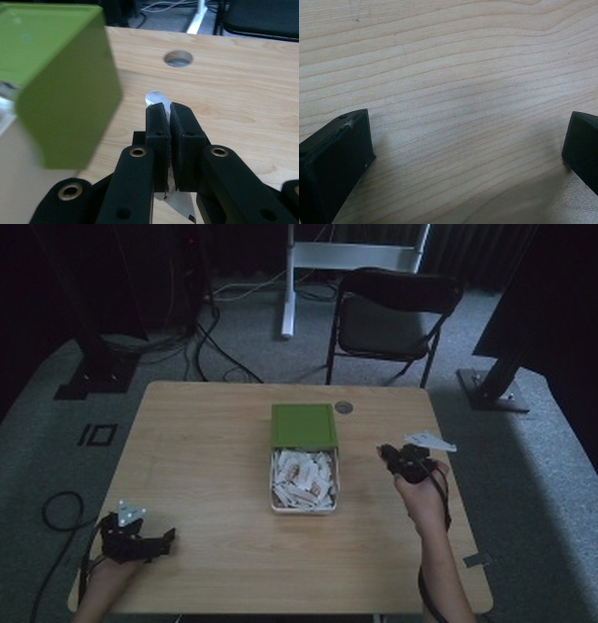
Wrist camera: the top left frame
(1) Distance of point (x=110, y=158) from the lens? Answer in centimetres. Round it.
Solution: About 23 cm from the camera.
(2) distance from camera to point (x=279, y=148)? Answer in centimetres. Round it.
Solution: 22 cm from the camera.
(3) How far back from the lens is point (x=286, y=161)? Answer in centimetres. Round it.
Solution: About 21 cm from the camera.
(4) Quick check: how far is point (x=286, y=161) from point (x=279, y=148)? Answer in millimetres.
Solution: ~15 mm
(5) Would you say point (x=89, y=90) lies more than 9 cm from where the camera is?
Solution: Yes.
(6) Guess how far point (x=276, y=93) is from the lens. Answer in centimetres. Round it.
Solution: 27 cm from the camera.
